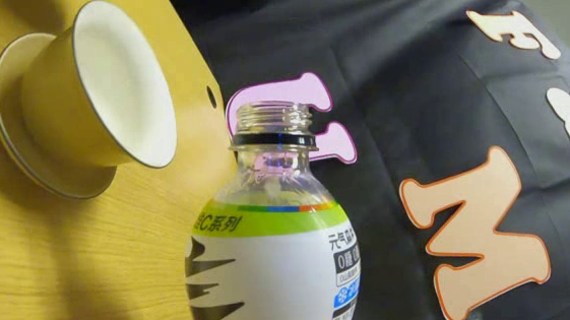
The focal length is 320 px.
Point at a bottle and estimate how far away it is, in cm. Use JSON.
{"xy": [270, 269], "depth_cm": 8.3}
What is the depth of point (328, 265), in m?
0.089
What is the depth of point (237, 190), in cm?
9.6
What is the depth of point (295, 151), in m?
0.101
